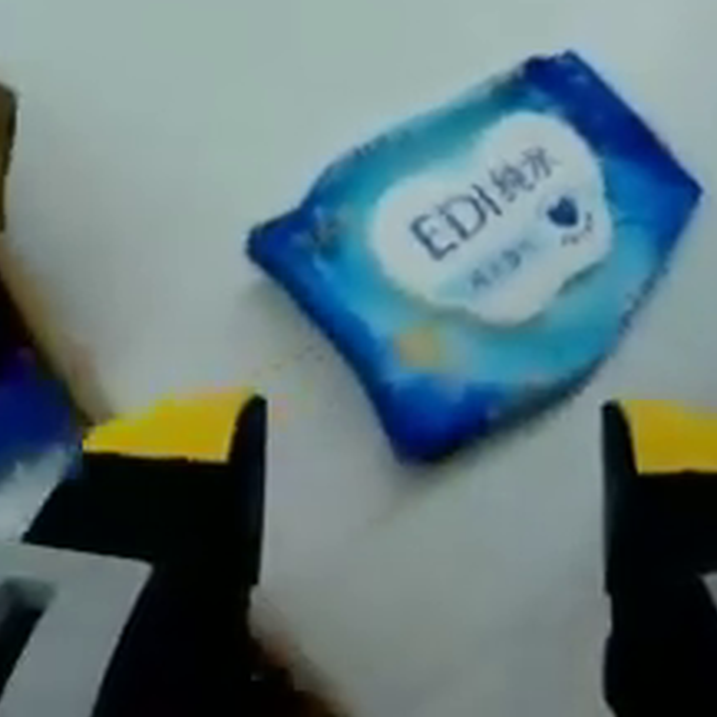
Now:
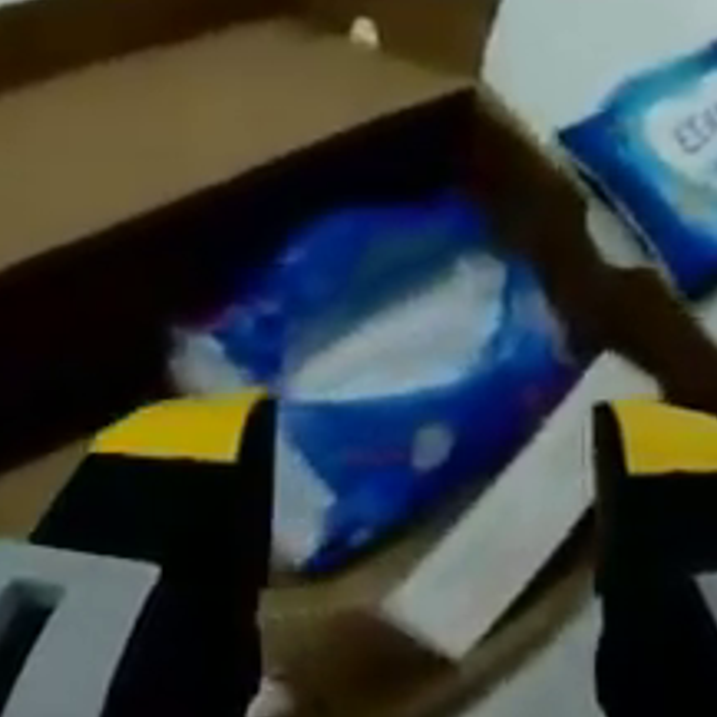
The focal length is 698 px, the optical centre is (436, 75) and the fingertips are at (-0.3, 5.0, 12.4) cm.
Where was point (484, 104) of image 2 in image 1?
[4, 262]
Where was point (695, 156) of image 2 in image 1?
[443, 264]
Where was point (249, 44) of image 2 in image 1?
out of view
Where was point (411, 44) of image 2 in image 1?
out of view
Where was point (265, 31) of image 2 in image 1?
out of view
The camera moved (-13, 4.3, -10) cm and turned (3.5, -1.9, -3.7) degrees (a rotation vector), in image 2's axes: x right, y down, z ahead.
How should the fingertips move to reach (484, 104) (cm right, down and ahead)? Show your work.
Match in image 1: (4, 262)
Lens distortion: too large to triangulate
Depth by eye ~ 25.6 cm
Right of the camera = (x - centre x) * depth / focal length = (484 - 436) * 25.6 / 698 = 1.8 cm
Down from the camera = (y - centre y) * depth / focal length = (104 - 75) * 25.6 / 698 = 1.1 cm
From the fingertips = (right, down, depth) - fingertips = (1.8, 1.1, 25.6) - (-0.3, 5.0, 12.4) = (2.1, -3.9, 13.2) cm
Between the fingers? no
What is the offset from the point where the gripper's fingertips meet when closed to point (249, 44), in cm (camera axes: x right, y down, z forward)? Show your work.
Match in image 1: out of view, so can't triangulate
Depth by eye ~ 32.2 cm
Right of the camera ~ -8.8 cm
Down from the camera ~ -1.4 cm
From the fingertips = (right, down, depth) - fingertips = (-8.8, -1.4, 32.2) - (-0.3, 5.0, 12.4) = (-8.5, -6.4, 19.8) cm
Between the fingers? no
